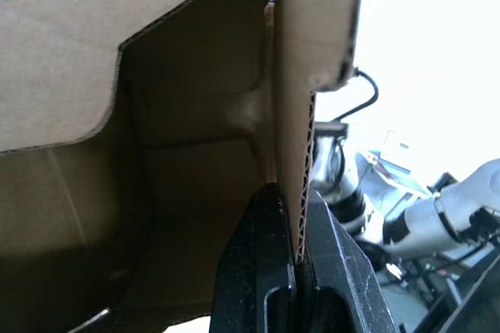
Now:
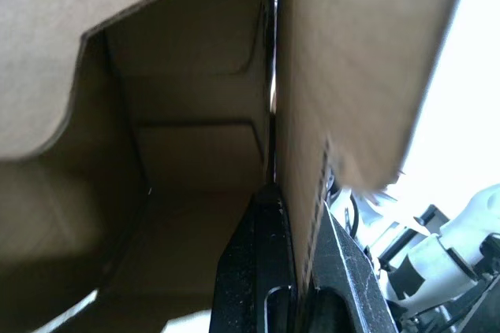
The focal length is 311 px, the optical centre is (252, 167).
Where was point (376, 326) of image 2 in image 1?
on the gripper
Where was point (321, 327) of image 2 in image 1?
on the gripper
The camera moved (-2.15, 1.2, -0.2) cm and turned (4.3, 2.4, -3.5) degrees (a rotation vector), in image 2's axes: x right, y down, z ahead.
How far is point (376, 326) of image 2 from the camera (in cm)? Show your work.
In image 1: it moves with the camera, so can't triangulate
Depth ≈ 5.3 cm
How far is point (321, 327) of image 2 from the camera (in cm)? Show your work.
In image 1: it moves with the camera, so can't triangulate
Depth ≈ 6.0 cm
